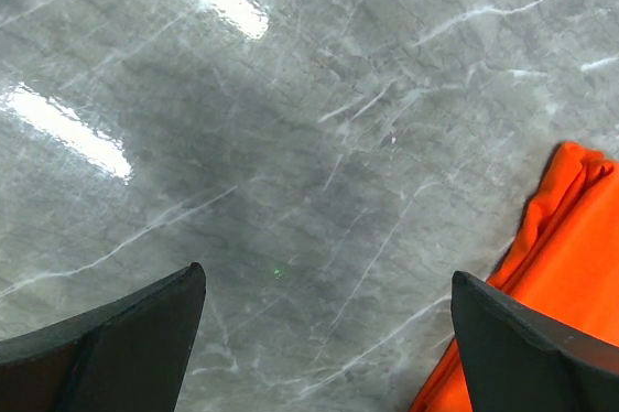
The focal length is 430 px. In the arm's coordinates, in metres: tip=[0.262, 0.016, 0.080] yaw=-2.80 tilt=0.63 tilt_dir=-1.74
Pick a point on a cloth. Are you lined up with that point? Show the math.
Cloth: pixel (600, 258)
Spot straight below the gripper: (284, 217)
Gap right in the picture ≈ 0.187 m
Gap up in the picture ≈ -0.037 m
Picture right, in the arm's axes = (cos(yaw), sin(yaw)) = (cos(-2.80), sin(-2.80)) = (-0.942, -0.335)
Picture up, in the arm's axes = (-sin(yaw), cos(yaw)) = (0.335, -0.942)
Move = gap right × picture right + gap up × picture up = 0.187 × (-0.942, -0.335) + (-0.037) × (0.335, -0.942) = (-0.189, -0.028) m
Goal = tip + move = (0.262, 0.016) + (-0.189, -0.028) = (0.073, -0.012) m
Distance to move = √((-0.189)² + (-0.028)²) = 0.191 m
Lined up (within 0.02 m)? 0.191 ≥ 0.02, so no
